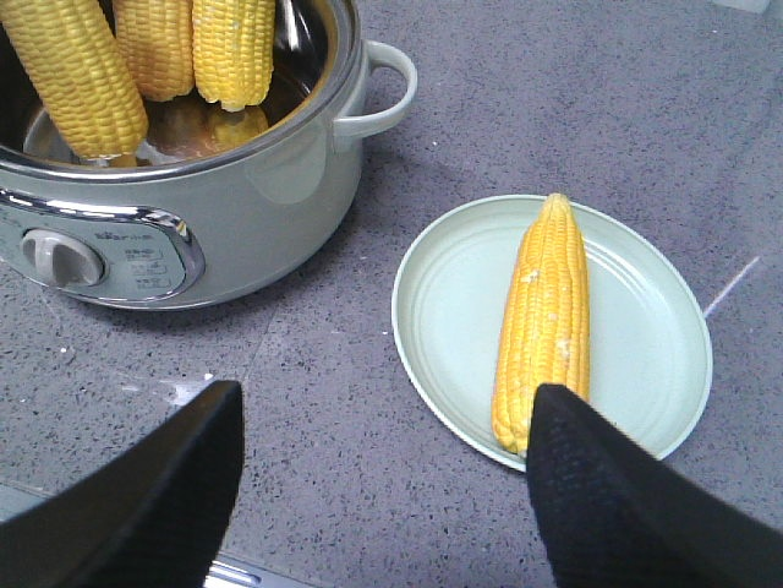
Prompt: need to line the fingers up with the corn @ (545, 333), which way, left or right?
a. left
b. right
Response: b.

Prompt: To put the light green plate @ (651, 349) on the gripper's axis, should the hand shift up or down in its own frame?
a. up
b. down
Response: b.

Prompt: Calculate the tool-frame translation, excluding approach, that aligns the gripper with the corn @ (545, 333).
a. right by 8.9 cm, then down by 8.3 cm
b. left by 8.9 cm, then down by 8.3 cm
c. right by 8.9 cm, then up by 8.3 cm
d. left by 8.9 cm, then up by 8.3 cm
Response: a.

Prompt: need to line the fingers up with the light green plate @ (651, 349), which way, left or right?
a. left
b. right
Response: b.

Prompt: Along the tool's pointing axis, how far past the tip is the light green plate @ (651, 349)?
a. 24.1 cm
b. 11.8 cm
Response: a.

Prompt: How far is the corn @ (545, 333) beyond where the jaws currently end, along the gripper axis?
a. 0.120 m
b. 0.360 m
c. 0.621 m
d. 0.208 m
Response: d.

